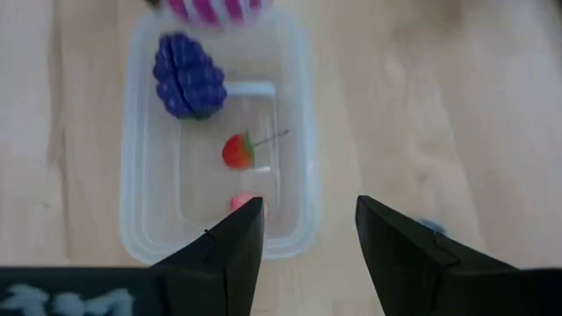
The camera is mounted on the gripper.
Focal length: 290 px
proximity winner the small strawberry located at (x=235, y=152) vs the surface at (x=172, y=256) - the surface at (x=172, y=256)
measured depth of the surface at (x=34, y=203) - 211 millimeters
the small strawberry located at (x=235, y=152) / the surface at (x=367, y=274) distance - 141 millimeters
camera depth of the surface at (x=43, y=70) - 231 millimeters
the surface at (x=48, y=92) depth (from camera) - 228 millimeters
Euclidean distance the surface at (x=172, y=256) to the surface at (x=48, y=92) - 245 millimeters
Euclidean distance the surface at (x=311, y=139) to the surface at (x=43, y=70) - 228 millimeters
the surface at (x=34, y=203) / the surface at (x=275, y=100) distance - 201 millimeters
